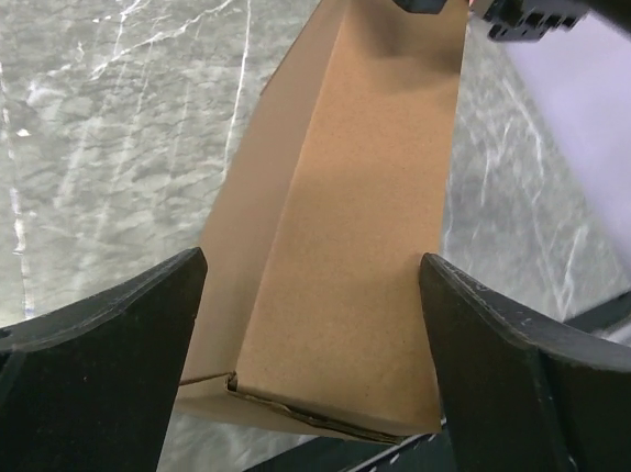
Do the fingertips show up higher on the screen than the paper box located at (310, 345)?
yes
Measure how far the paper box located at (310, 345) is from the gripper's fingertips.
approx. 32 millimeters
